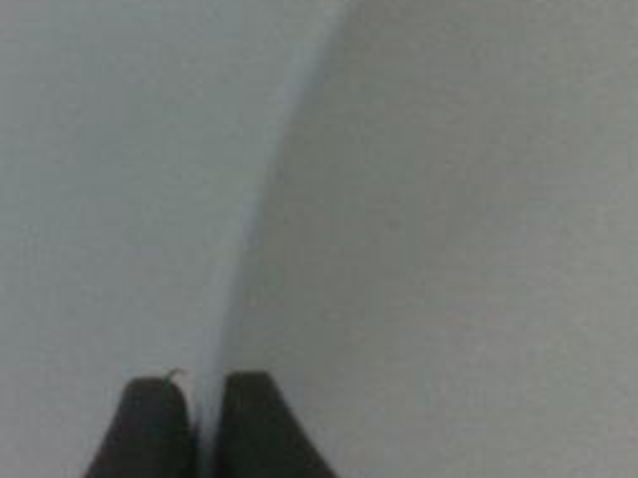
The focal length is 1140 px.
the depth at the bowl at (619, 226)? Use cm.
Roughly 16.7 cm.
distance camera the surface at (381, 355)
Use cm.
Roughly 15.7 cm.
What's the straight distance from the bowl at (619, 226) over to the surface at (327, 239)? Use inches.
The distance is about 1.7 in.
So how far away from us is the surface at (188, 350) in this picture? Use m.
Looks like 0.194 m.
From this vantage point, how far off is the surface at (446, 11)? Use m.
0.155 m, roughly.
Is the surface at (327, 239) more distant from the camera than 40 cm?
no
